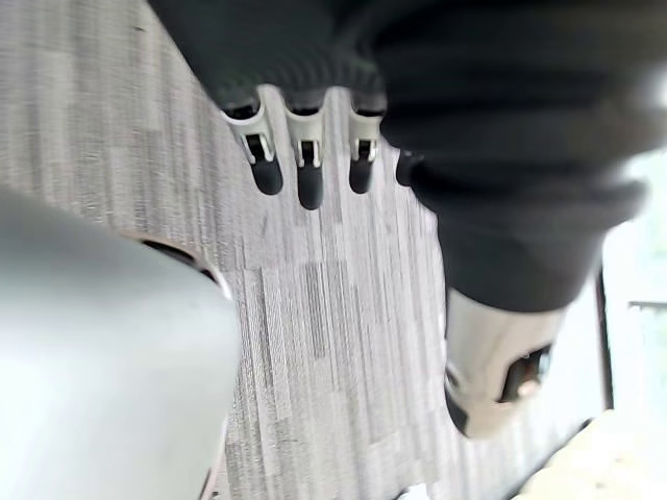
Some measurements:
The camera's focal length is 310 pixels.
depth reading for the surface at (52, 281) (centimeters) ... 9
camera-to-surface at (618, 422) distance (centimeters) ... 144
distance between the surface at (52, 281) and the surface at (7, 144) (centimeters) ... 56
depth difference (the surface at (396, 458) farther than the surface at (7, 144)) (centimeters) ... 39
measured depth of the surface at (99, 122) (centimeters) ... 51
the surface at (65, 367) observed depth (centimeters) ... 9
